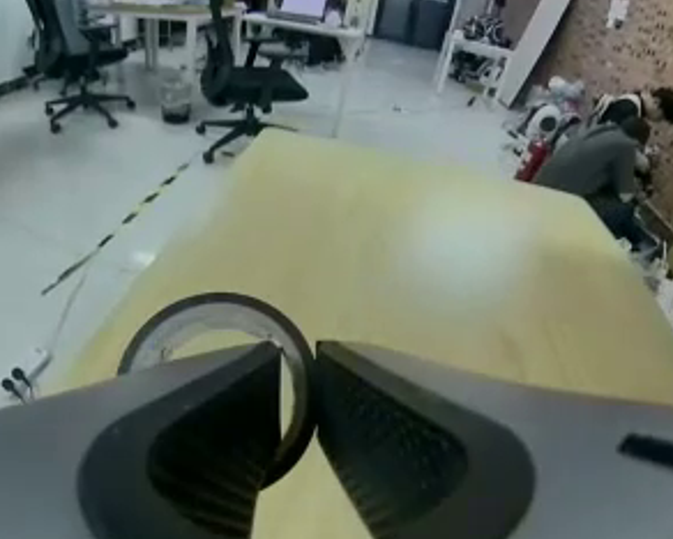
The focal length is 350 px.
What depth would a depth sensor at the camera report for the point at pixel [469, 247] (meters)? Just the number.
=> 0.44
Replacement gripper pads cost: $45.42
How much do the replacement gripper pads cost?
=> $45.42
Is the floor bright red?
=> No, it's pale.
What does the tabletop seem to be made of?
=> Light-coloured wood
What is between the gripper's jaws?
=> It is a roll of tape with a dark outer edge.
